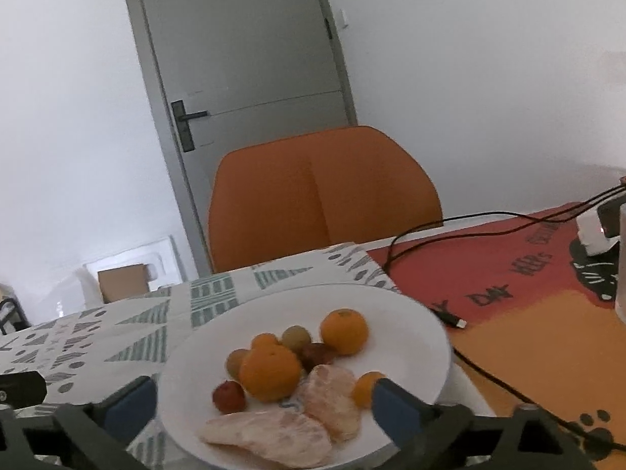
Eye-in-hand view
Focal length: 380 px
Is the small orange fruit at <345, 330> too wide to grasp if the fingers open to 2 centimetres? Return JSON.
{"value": true}
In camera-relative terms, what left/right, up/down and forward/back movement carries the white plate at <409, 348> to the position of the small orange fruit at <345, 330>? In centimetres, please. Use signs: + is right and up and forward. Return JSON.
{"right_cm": -4.2, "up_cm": 1.1, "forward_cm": 3.0}
